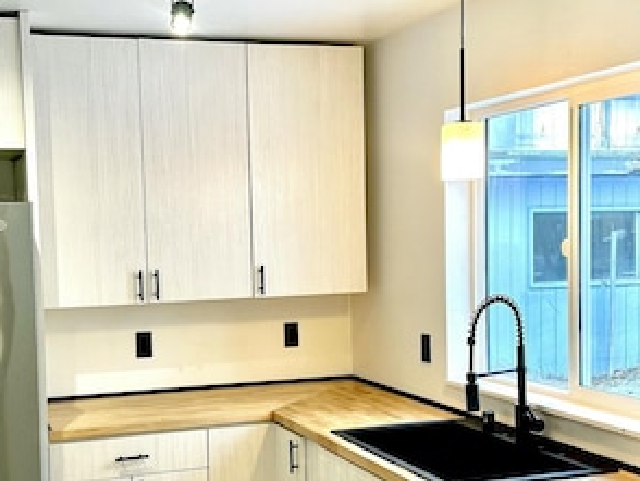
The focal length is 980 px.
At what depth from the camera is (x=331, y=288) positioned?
4.04 m

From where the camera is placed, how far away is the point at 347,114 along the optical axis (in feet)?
13.4

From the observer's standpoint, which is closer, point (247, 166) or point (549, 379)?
point (549, 379)

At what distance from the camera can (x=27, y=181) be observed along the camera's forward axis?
339 cm

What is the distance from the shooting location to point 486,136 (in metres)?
3.55

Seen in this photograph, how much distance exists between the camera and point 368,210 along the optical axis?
4.19 meters

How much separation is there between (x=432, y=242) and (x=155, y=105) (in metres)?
1.18

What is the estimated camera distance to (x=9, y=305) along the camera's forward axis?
313 centimetres

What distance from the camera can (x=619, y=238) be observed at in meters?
2.91

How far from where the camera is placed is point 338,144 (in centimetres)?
406

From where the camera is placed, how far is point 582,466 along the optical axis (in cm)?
276

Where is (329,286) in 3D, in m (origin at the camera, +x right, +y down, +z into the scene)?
(0.04, 0.19, 4.03)

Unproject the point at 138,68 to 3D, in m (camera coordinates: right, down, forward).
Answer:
(-0.70, -0.66, 3.76)

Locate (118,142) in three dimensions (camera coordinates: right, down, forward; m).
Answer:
(-0.77, -0.37, 3.72)

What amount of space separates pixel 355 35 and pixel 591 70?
4.28 ft

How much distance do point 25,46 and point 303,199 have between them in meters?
1.26

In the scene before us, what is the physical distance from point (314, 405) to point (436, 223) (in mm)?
832

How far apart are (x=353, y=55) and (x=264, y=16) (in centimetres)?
64

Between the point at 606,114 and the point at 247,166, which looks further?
the point at 247,166

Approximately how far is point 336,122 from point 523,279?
44.2 inches

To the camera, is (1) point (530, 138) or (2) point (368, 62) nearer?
(1) point (530, 138)
